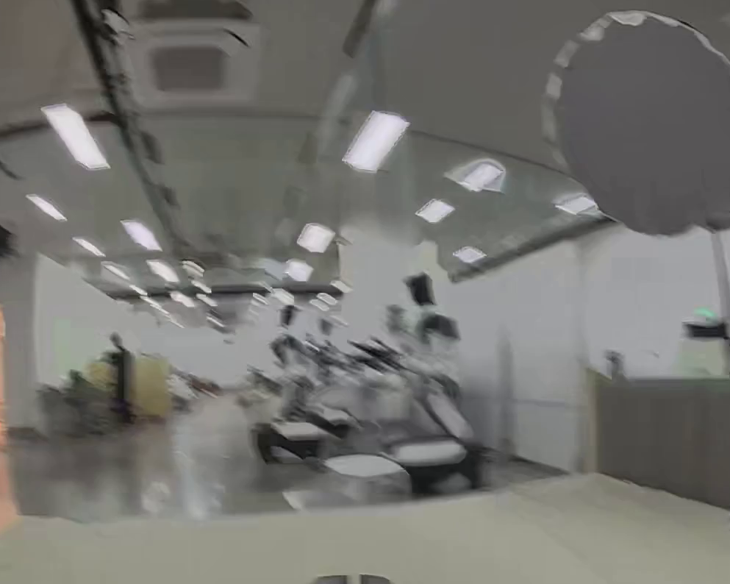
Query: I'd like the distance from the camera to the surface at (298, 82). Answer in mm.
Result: 5928
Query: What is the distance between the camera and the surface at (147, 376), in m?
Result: 6.986
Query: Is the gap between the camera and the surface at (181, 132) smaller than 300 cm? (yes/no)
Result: No
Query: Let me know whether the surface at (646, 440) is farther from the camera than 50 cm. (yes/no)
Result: Yes
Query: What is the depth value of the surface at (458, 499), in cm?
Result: 111.1
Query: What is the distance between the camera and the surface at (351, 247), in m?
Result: 6.784
